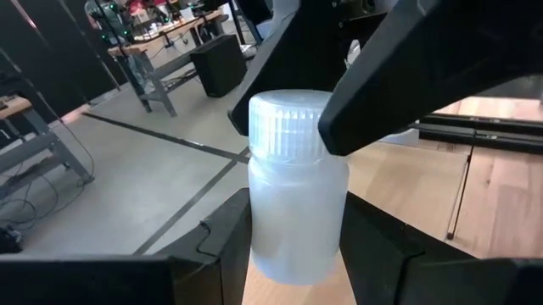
The white bottle — how much sideways and how much up or down to line up?
0.1 in left, 0.6 in up
What's the camera depth reading for the white bottle?
(a) 4.6 in
(b) 3.3 in
(c) 1.7 in
(d) 2.3 in
b
